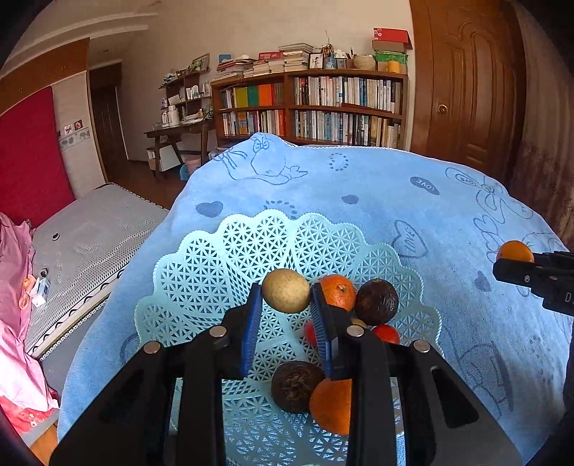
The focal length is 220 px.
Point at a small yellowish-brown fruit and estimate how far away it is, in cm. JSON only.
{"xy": [285, 291], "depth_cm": 11.1}
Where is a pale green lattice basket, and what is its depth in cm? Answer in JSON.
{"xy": [200, 272], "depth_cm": 18.1}
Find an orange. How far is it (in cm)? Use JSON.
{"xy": [331, 406], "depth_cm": 8.6}
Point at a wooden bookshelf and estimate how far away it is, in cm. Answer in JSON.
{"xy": [313, 107], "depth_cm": 134.6}
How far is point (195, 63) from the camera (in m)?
1.77
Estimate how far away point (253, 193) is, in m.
0.33
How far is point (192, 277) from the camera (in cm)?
17.3
